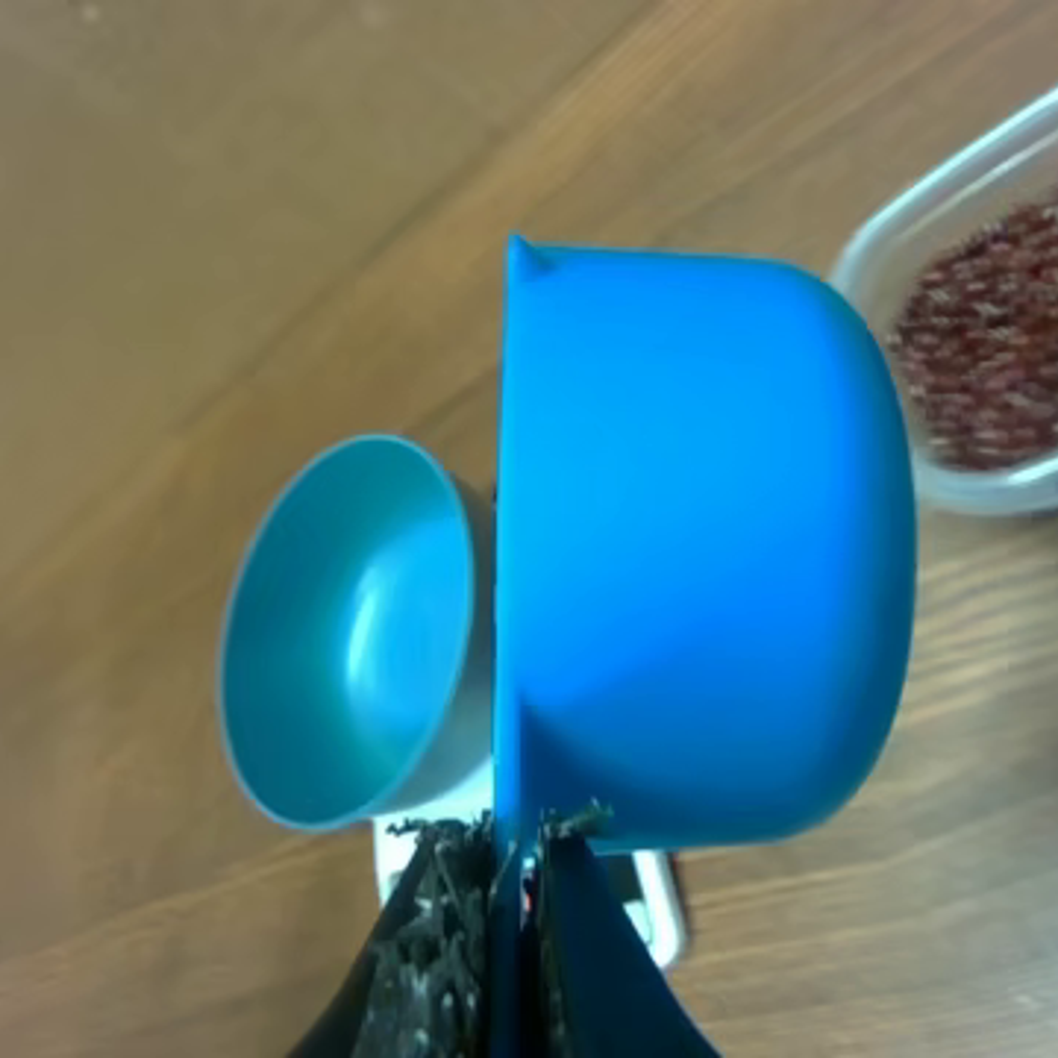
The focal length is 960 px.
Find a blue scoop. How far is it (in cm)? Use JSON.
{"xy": [703, 454], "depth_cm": 9.5}
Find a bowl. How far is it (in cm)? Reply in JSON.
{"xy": [357, 615], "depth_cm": 47.5}
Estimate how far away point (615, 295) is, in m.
0.10
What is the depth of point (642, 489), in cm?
9.4
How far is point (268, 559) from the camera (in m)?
0.46
